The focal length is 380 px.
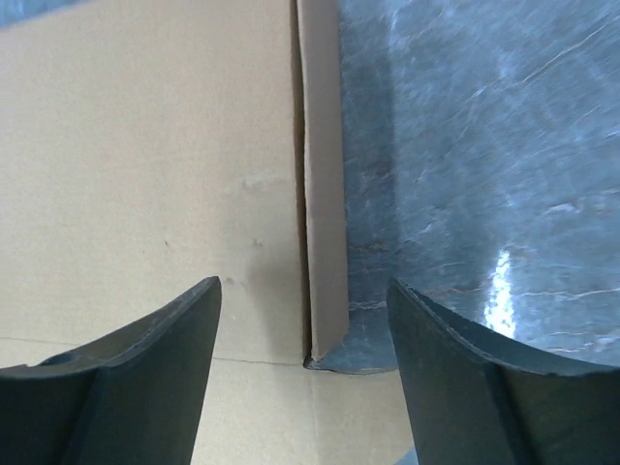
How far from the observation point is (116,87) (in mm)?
189

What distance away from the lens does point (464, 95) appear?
190mm

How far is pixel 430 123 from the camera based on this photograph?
7.69 inches

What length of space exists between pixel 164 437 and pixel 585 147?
20.2cm

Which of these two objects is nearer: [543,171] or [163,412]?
[163,412]

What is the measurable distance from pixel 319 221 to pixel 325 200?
14 mm

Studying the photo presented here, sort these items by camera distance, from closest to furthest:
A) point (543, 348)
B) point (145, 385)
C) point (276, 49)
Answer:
point (145, 385) → point (276, 49) → point (543, 348)

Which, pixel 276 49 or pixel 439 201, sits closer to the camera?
pixel 276 49

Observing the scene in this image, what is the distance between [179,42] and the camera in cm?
17.5

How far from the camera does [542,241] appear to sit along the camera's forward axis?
17.9 centimetres

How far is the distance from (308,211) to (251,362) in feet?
0.234

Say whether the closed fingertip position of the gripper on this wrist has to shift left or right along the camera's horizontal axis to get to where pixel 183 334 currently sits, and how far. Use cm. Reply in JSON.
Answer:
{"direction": "left", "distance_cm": 3.3}

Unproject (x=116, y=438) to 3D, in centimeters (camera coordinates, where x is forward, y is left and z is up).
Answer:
(6.9, 3.5, -3.8)

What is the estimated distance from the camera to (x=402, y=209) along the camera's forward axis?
0.201 m

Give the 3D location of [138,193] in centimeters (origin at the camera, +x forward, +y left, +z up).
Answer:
(18.5, 8.3, 2.0)

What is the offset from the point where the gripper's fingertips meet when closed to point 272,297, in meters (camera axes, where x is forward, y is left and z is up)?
(0.012, 0.013, -0.007)

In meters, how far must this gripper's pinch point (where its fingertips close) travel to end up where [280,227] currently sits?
0.027

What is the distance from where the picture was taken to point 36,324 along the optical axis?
0.212 meters

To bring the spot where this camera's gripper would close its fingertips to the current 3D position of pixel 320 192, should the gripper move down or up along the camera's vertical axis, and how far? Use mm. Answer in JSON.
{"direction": "up", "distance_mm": 39}

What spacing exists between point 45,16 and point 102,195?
0.352 feet

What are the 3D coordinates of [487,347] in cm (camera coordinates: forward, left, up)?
(8.1, -3.8, -2.4)

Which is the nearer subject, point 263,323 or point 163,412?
point 163,412

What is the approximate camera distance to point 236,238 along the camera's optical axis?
16.6 centimetres

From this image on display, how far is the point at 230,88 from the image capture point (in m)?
0.166

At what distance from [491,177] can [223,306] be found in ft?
0.469

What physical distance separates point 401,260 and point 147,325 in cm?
14.0

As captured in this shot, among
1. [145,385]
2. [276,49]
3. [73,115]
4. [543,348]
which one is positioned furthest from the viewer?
[73,115]
